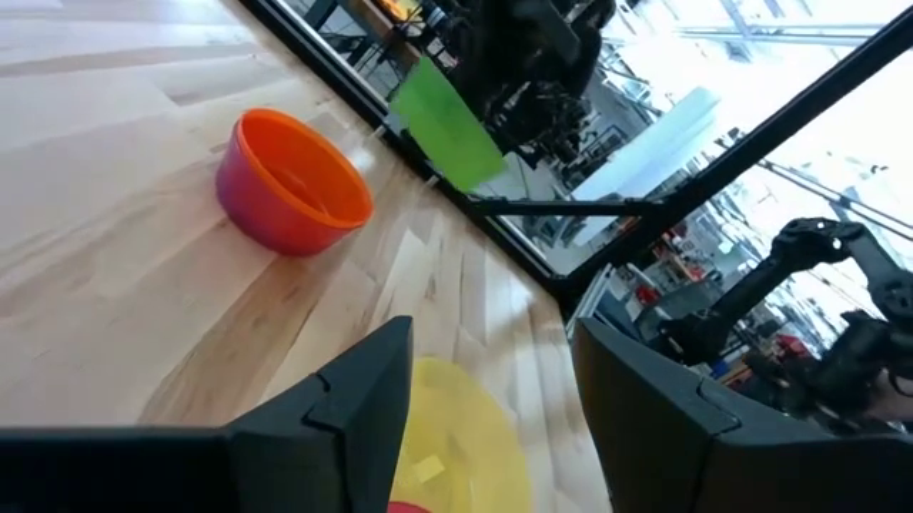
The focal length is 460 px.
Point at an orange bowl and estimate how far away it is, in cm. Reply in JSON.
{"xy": [277, 197], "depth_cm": 30.8}
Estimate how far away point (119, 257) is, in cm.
24.2
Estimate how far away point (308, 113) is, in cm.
56.4
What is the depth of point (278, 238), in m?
0.33
